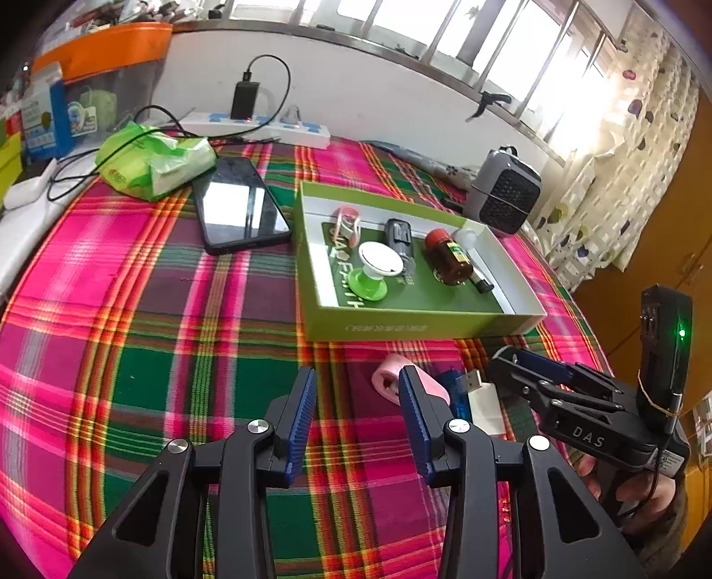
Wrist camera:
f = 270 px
(1) How far off is the point at (186,239) from whoever took this picture? Tell me briefly.
Solution: 7.4 inches, roughly.
(2) Depth of the point at (494,299) from the viewer? Tell me briefly.
Solution: The camera is 10.9 inches from the point at (494,299).
(3) Is the point at (582,224) farther from the camera than the point at (415,412), or is it the other way around? Tell me briefly.
Solution: The point at (582,224) is further.
(4) What's the distance to the point at (326,410) from the camera position? Tell me briefly.
Solution: The depth is 5.7 inches.
